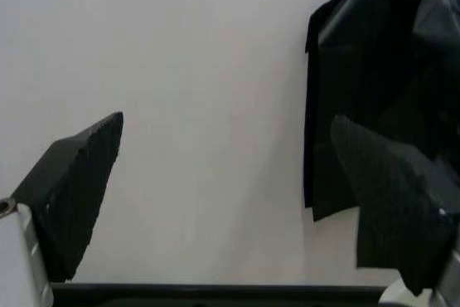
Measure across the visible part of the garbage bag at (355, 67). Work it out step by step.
Physical span ≈ 17.7 cm
Endpoints: (308, 58), (411, 78)
Apparent span = √((411 - 308)² + (78 - 58)²) = 105 px
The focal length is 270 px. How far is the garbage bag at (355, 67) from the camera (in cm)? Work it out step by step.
Distance = focal length × physical span / apparent span = 270 × 17.7 / 105 = 45.5 cm
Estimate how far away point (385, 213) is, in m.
0.088
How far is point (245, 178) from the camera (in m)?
0.524
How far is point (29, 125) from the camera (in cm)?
50.4
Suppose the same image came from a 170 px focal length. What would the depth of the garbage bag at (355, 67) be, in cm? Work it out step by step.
Distance = focal length × physical span / apparent span = 170 × 17.7 / 105 = 28.7 cm
